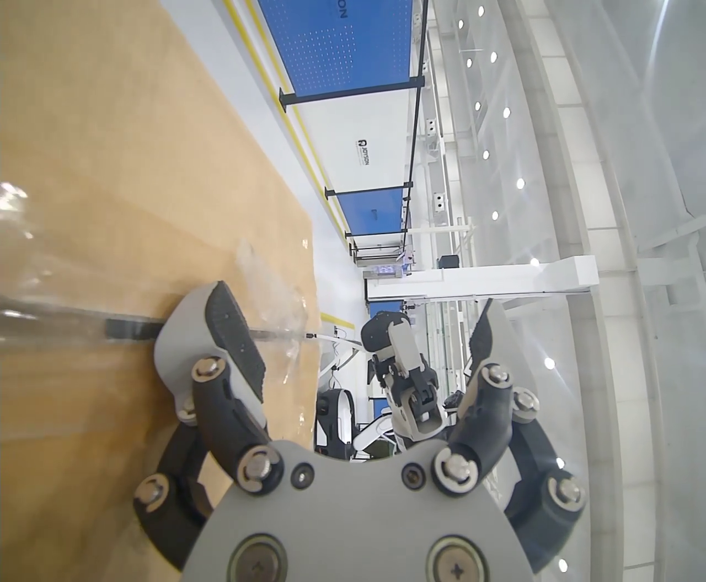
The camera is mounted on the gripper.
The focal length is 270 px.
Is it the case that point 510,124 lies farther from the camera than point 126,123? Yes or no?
Yes

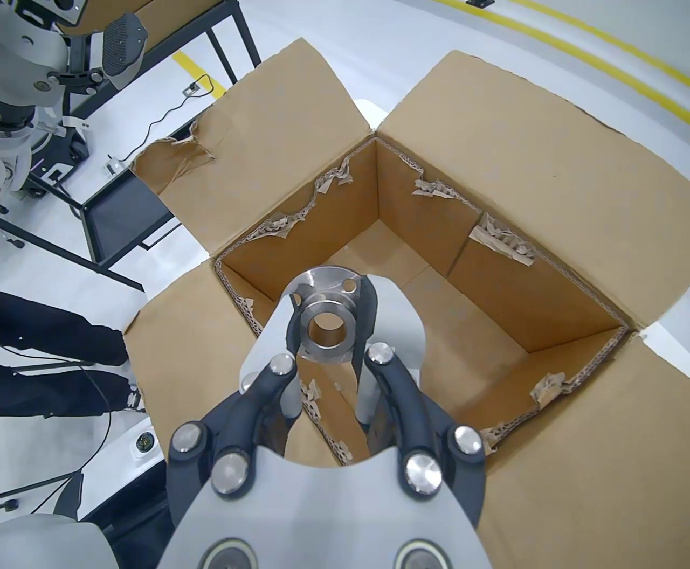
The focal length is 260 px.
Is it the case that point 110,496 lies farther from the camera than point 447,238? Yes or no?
Yes

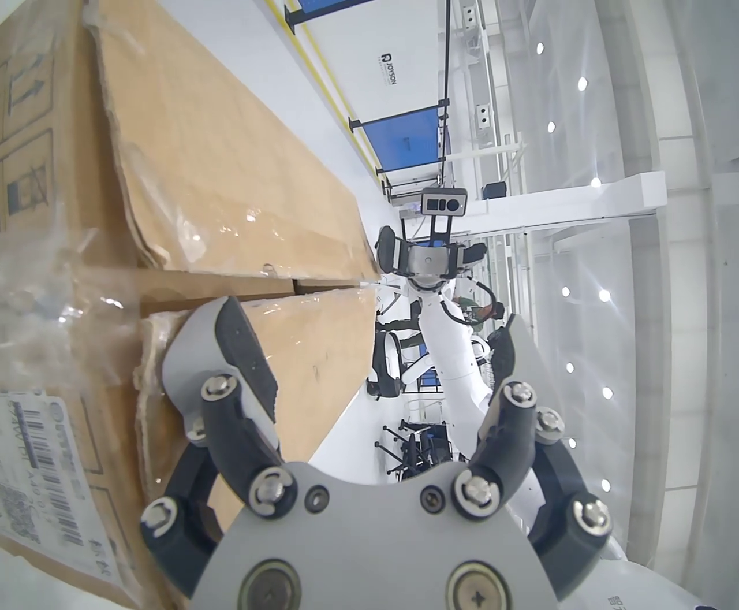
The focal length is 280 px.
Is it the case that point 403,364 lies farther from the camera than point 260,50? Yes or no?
Yes

